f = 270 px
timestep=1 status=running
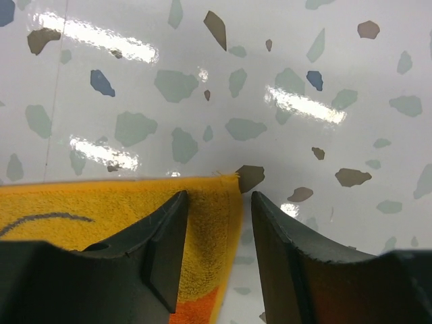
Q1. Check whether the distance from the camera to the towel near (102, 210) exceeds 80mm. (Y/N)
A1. Y

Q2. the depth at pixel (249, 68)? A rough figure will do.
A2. From the lens, pixel (249, 68) is about 131mm away.

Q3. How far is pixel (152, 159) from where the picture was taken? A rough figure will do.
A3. In this image, the depth of pixel (152, 159) is roughly 148mm.

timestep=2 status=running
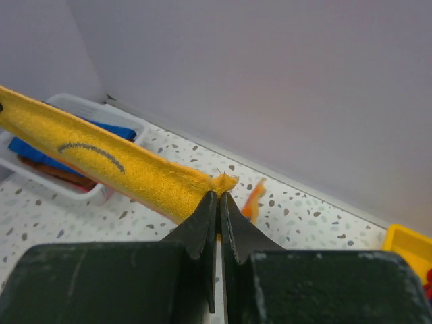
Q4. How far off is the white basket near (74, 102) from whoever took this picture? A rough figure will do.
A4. From where the picture was taken, the white basket near (74, 102) is about 771mm away.

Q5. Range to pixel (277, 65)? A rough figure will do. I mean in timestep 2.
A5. The z-distance from the camera to pixel (277, 65) is 504mm.

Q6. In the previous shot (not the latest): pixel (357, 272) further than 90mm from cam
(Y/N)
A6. N

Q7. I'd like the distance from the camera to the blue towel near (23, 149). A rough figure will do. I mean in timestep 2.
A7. From the lens, the blue towel near (23, 149) is about 683mm away.

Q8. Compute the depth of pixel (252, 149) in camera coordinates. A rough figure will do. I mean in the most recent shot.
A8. From the lens, pixel (252, 149) is about 726mm away.

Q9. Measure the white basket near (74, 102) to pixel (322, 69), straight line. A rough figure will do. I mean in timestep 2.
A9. The real-world distance between the white basket near (74, 102) and pixel (322, 69) is approximately 681mm.

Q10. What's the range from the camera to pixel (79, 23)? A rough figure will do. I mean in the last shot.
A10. The distance between the lens and pixel (79, 23) is 745mm.

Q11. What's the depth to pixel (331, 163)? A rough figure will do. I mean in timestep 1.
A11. Pixel (331, 163) sits 144mm from the camera.

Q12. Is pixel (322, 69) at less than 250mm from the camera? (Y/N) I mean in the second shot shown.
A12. N

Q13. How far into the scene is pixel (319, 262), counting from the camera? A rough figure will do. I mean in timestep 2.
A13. The picture puts pixel (319, 262) at a depth of 32mm.

